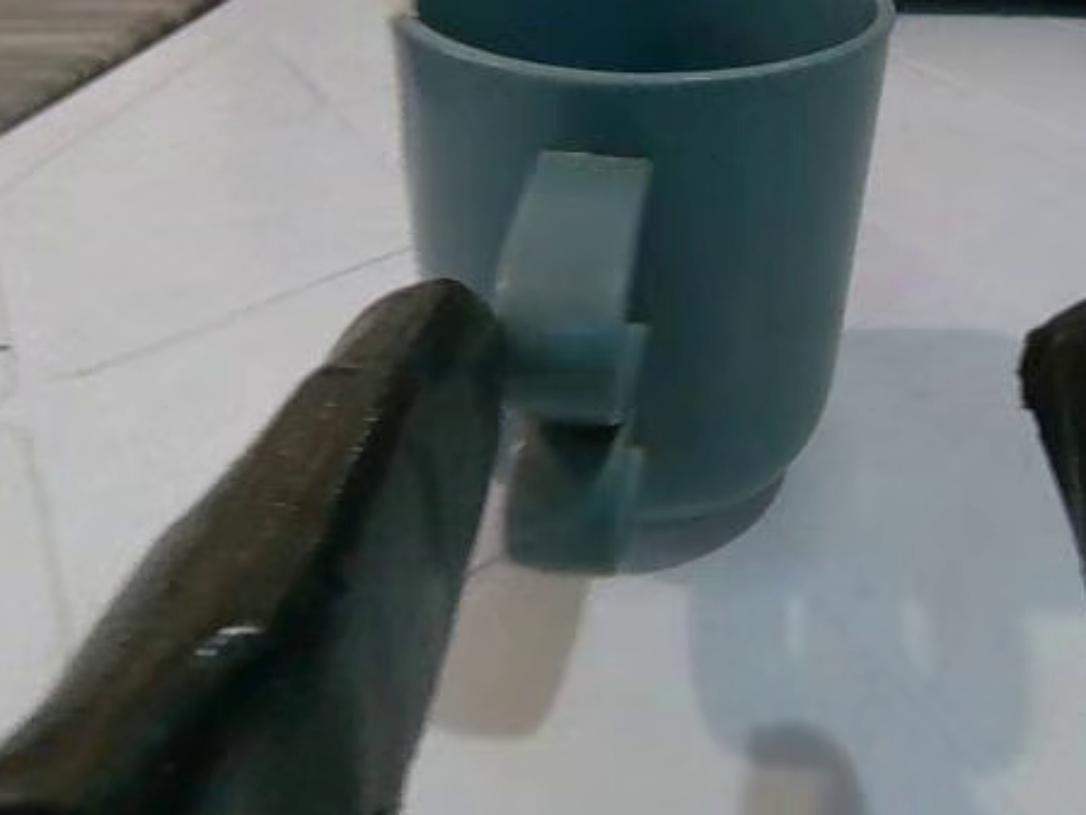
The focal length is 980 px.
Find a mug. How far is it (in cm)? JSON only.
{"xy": [639, 107], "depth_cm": 12.4}
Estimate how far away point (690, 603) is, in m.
0.164
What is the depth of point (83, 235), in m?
0.257
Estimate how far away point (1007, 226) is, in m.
0.288
